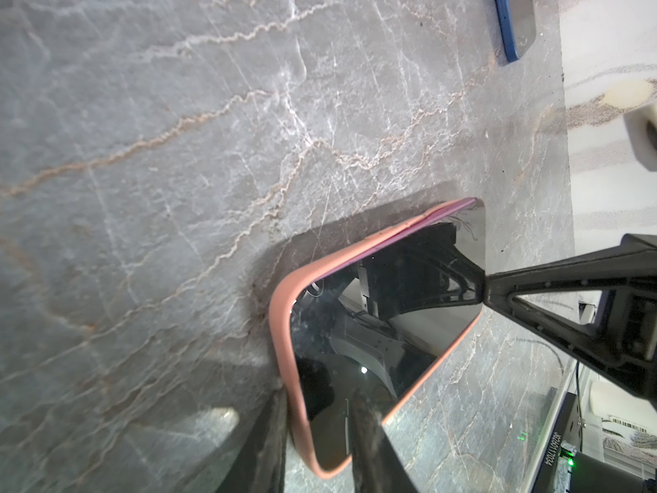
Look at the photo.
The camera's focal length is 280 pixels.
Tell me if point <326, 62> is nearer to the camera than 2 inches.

No

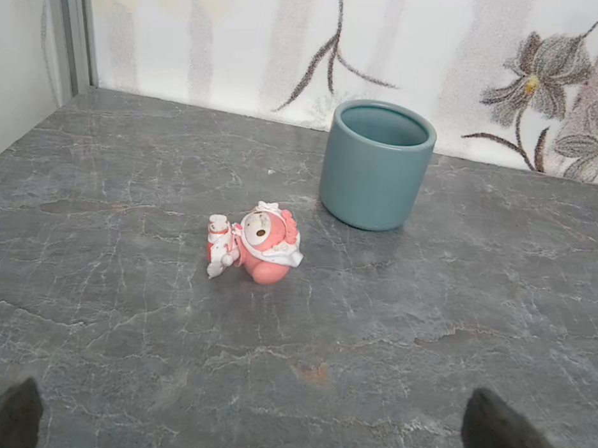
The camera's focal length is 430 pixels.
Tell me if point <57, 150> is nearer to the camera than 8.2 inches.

No

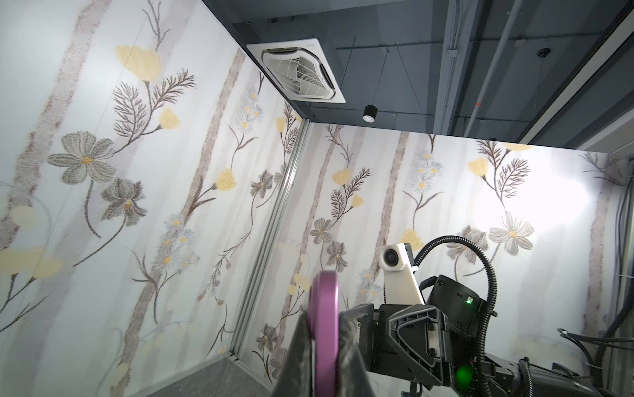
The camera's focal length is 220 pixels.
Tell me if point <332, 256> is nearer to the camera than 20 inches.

No

